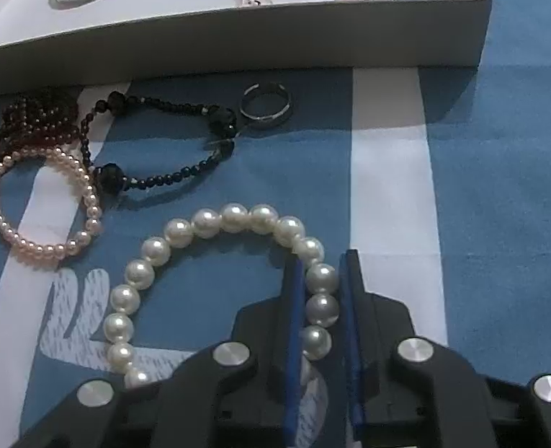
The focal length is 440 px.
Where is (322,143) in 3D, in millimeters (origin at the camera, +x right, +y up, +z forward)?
(17, 29, 158)

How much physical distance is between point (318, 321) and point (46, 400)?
9.3cm

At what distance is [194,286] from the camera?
0.137 m

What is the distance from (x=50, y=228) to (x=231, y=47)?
0.336ft

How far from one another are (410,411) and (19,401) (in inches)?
4.96

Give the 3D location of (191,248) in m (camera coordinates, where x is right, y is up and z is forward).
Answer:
(-0.028, -0.008, 0.145)

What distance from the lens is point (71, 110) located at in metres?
0.185

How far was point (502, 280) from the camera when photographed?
0.121m

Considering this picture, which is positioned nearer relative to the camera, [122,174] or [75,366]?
[75,366]

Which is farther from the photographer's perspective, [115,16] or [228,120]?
[115,16]

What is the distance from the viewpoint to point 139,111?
0.183 m

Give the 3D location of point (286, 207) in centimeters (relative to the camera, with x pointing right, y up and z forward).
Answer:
(0.4, 0.5, 14.7)

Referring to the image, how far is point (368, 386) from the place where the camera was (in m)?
0.074

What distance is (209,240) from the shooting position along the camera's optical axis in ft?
0.475

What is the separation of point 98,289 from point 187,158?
0.059 m

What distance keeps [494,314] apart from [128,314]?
0.363ft

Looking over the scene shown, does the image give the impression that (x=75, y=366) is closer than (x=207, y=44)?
Yes

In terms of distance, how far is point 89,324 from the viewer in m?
0.136

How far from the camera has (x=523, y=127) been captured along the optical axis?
0.485ft

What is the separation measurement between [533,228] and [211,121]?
122 mm

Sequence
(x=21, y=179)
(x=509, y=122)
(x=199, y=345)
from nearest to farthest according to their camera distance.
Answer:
(x=199, y=345) < (x=509, y=122) < (x=21, y=179)

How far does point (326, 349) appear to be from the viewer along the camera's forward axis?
0.120 metres

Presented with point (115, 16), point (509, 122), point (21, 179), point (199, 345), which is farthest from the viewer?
point (115, 16)
